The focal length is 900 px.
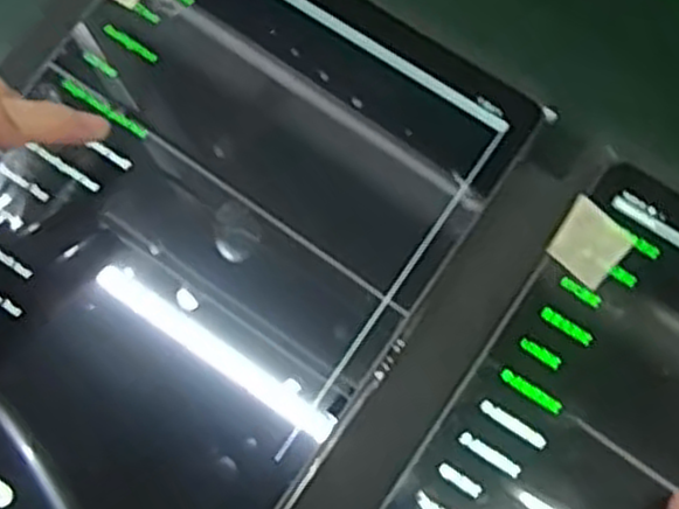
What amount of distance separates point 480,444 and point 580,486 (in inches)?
1.45

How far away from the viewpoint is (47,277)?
32.7 cm

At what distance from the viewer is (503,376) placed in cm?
31.3

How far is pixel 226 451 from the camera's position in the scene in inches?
12.02

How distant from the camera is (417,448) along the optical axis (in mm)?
307

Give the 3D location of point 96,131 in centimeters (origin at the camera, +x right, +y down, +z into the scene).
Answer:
(-8.5, -4.2, 32.3)

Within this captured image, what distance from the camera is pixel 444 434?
0.308m

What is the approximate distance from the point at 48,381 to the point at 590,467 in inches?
7.63

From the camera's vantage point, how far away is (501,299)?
32.1 cm

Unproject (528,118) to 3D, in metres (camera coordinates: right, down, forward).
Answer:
(0.070, -0.049, 0.338)

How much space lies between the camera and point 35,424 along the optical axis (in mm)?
315

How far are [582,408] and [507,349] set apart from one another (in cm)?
3.3

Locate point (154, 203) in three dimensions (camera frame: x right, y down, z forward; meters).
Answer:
(-0.069, -0.018, 0.340)

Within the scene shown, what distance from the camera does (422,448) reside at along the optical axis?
0.308m

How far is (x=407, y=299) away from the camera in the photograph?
32.2 centimetres

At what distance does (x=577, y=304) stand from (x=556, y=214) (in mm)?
34
